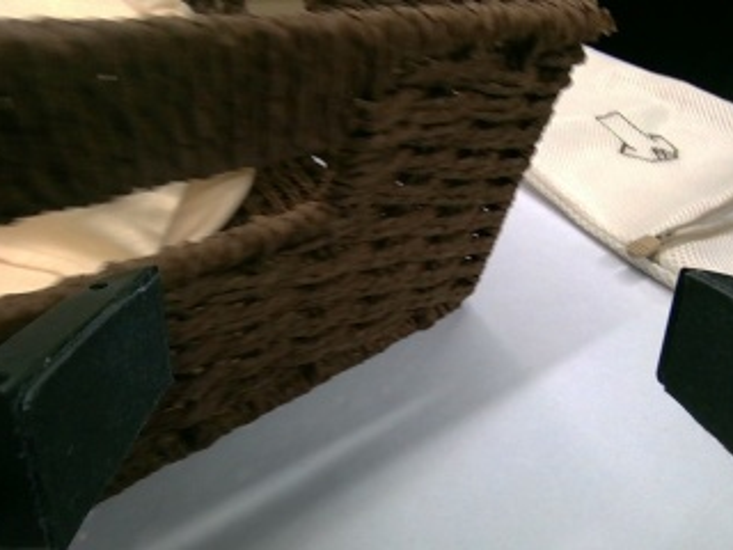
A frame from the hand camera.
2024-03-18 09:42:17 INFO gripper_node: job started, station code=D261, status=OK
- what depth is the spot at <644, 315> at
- roughly 23.6 cm
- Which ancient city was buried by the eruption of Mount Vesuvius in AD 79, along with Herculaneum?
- Pompeii
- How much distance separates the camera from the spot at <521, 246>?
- roughly 26.6 cm
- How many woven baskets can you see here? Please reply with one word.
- One
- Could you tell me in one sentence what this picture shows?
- A dark brown woven basket holding pale cream fabric stands on a white surface between two dark gripper fingers, with a white mesh item bearing a small black drawing off to the right.
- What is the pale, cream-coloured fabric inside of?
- The brown woven basket
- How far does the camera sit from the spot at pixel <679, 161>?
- roughly 36.1 cm
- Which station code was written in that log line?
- D261
